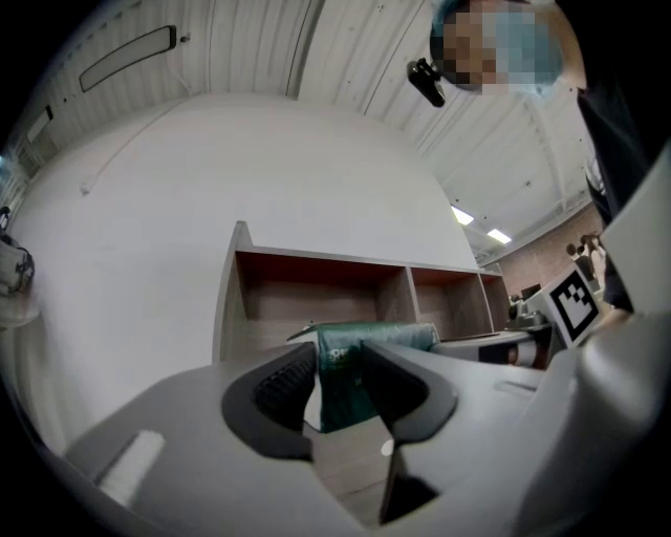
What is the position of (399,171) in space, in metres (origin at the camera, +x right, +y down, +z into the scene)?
(0.346, -0.531, 0.772)

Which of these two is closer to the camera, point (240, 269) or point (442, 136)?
point (240, 269)

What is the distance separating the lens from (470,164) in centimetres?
121.9

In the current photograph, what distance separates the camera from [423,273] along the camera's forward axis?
0.342 metres

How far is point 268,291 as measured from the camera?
0.328 metres

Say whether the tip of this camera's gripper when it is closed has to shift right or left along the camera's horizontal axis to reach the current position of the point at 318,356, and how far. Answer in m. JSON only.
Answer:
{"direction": "left", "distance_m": 0.021}

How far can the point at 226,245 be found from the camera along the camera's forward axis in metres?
0.340

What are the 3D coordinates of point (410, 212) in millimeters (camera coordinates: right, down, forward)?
(311, -233, 626)

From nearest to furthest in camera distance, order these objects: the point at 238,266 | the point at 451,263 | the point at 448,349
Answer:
1. the point at 448,349
2. the point at 238,266
3. the point at 451,263

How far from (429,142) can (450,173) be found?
0.469m

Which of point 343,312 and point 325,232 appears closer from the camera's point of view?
point 343,312

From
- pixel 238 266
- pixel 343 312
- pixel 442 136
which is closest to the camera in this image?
pixel 238 266

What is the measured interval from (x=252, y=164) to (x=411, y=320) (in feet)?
2.243

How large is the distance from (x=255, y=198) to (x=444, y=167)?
1825 mm

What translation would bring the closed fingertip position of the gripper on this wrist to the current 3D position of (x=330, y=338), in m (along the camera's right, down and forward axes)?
(-0.013, -0.004, -0.008)

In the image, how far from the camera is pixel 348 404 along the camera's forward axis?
0.302 feet

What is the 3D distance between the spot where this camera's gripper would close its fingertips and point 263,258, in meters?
0.190

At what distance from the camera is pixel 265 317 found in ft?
1.000

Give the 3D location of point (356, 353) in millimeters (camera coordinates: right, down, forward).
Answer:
(14, 62, 103)

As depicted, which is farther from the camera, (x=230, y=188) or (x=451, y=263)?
(x=451, y=263)

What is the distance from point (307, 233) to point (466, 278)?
0.502 m

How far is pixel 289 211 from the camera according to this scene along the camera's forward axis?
0.436 metres

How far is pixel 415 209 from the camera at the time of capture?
0.652 meters

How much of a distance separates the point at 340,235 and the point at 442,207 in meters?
0.720

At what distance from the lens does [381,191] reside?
61.8cm

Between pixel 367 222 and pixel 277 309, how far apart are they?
0.382 meters

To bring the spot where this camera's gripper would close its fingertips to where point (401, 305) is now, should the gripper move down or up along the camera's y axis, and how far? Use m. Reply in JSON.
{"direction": "down", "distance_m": 0.025}
